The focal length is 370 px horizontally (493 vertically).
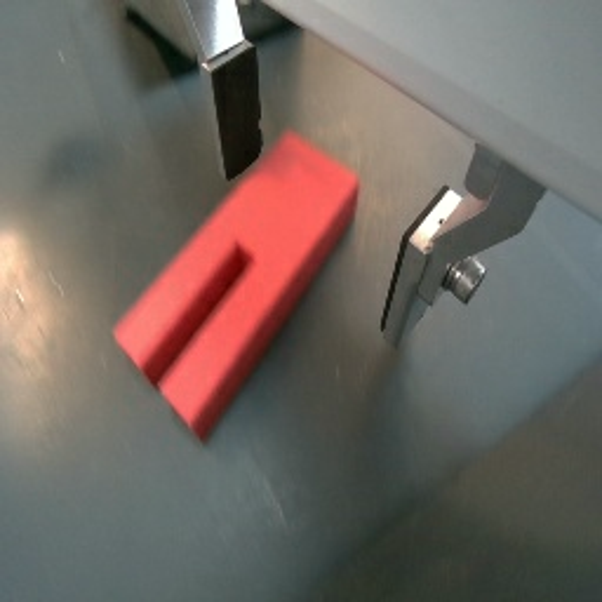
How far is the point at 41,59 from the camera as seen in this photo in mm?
223

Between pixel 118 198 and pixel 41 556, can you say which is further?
pixel 118 198

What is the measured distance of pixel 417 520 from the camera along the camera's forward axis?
0.107 meters

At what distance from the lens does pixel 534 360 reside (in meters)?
0.137

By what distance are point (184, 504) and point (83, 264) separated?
0.306ft

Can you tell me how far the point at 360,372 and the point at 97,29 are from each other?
0.237 metres

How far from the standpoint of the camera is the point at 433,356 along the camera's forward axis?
0.455 ft

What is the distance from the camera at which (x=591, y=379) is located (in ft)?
0.397

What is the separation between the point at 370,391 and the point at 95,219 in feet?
0.449

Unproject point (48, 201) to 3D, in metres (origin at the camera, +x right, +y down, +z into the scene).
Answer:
(-0.119, -0.036, 0.176)

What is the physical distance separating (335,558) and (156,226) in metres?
0.127

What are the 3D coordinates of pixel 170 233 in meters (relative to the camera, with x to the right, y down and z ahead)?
(-0.056, -0.023, 0.166)

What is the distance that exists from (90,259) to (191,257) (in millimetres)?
55

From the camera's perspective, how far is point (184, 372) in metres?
0.122

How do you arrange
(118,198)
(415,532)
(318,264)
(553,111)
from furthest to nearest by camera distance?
(118,198) > (318,264) > (415,532) > (553,111)

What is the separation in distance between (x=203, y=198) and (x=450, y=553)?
14.4 centimetres

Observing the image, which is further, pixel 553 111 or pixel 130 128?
pixel 130 128

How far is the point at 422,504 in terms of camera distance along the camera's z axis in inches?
4.63

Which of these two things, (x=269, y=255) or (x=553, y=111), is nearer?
(x=553, y=111)

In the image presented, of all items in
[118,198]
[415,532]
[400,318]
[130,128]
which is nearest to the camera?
[415,532]

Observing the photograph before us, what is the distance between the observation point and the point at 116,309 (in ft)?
0.494

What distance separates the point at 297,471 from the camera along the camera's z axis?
0.403 ft

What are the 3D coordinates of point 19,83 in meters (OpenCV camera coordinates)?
(-0.162, -0.096, 0.214)
